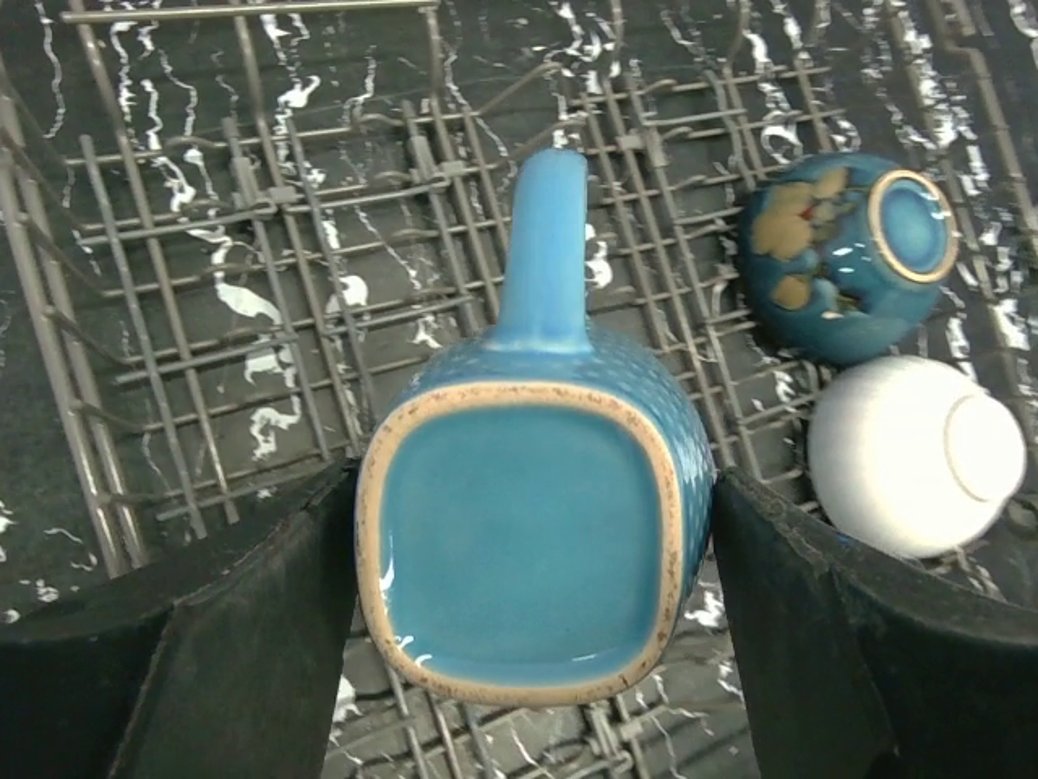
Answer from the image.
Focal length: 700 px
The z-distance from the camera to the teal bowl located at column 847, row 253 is 352 mm.
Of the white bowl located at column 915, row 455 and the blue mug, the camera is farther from the white bowl.
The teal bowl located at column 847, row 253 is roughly 114 mm across.
